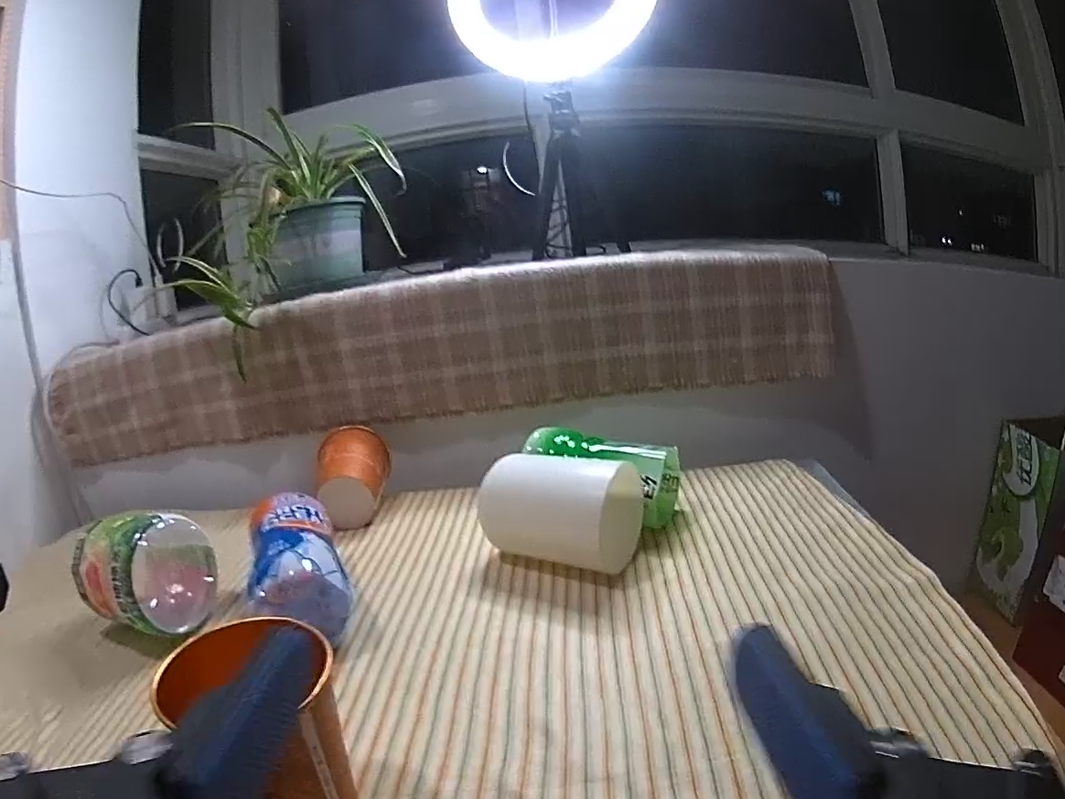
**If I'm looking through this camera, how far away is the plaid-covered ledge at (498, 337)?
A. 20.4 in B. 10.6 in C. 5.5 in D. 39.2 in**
A

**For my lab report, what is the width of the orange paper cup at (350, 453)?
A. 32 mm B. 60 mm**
B

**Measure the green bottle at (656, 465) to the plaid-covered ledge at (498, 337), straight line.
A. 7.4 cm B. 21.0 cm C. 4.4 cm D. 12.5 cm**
B

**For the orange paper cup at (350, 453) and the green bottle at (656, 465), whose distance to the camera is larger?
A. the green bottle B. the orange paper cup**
B

